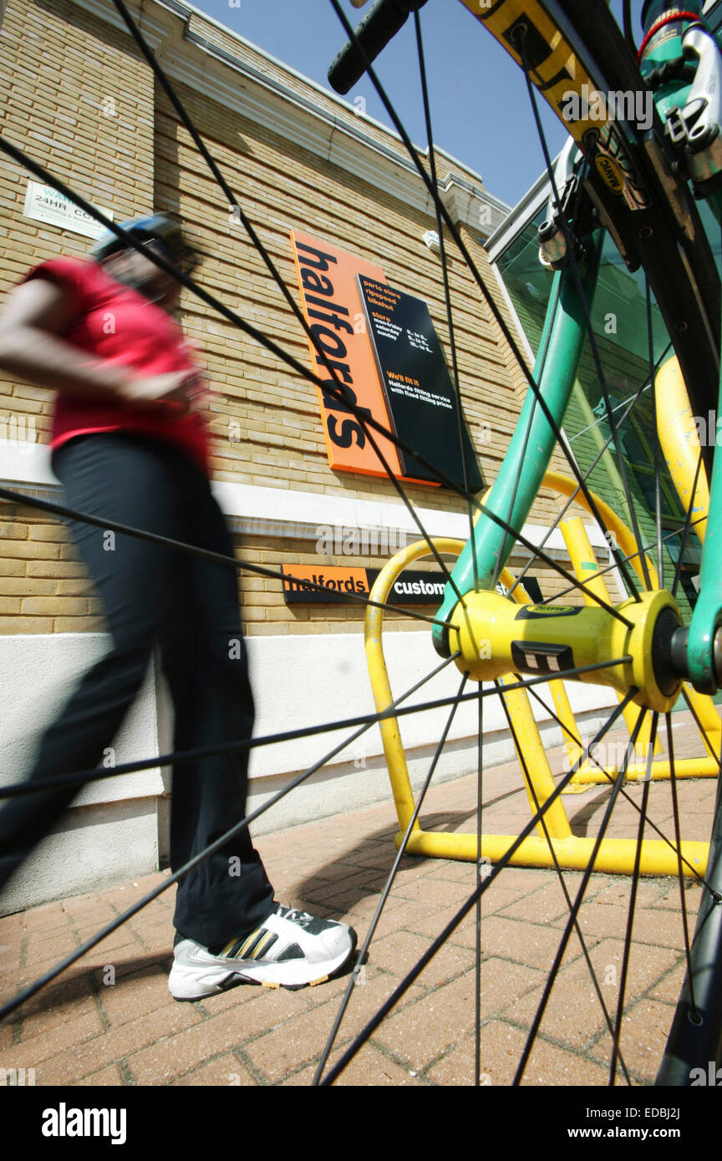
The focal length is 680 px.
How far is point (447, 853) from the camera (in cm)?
59.0
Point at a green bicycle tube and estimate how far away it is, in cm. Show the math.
Pixel: (537, 435)
Endpoints: (447, 655), (600, 230)
Size in pixels = sqrt((600 - 447)^2 + (655 - 230)^2) = 452 px
Actual size: about 27.3 cm
Depth = focal length * actual size / size in pixels = 680 * 27.3 / 452 = 41.1 cm
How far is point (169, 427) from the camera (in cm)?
41.4
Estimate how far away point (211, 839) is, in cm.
40.2
